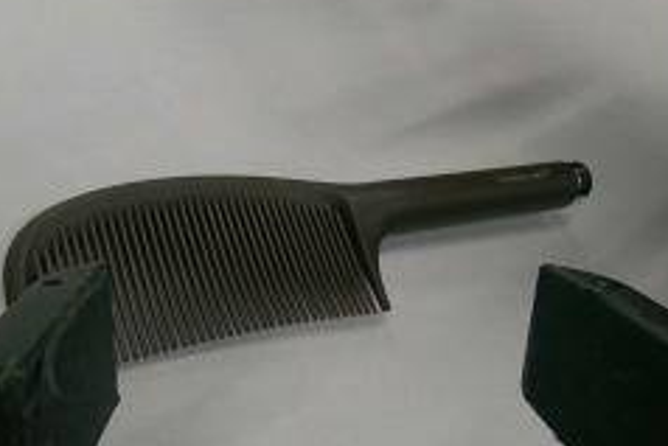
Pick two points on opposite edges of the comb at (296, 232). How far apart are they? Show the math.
Physical span ≈ 4.6 cm
Opposite edges: (286, 180), (314, 321)
Apparent span = sqrt((314 - 286)^2 + (321 - 180)^2) = 144 px
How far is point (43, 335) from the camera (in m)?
0.075
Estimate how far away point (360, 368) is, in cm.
18.0
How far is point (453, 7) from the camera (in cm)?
31.1
